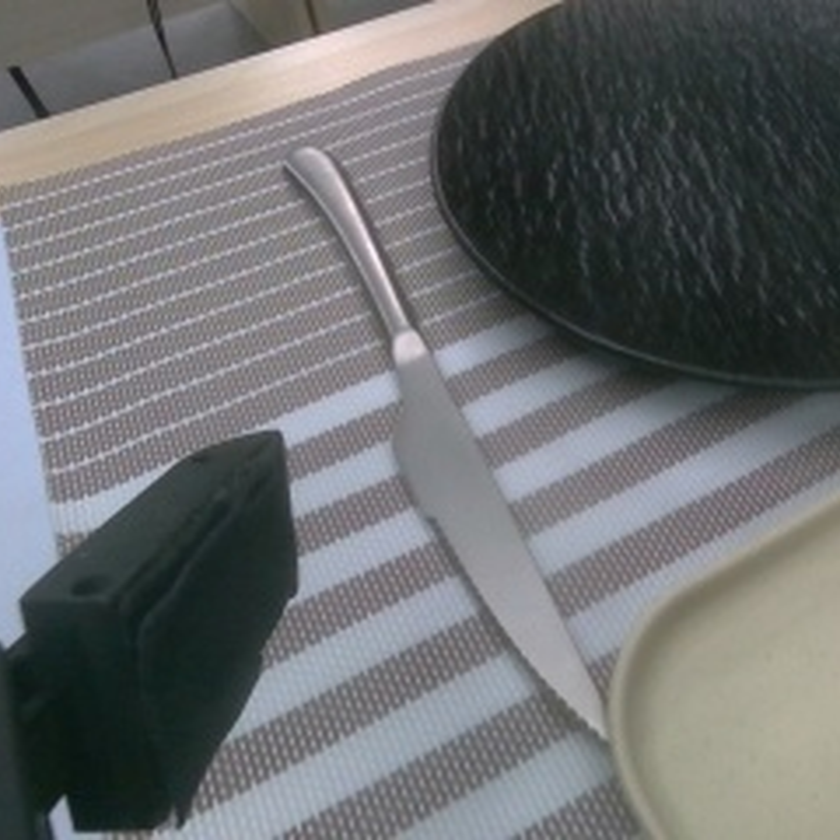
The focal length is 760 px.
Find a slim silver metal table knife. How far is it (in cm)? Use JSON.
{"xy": [439, 428], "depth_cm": 20.6}
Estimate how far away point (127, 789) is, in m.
0.066
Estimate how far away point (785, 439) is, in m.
0.203
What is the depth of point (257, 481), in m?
0.085
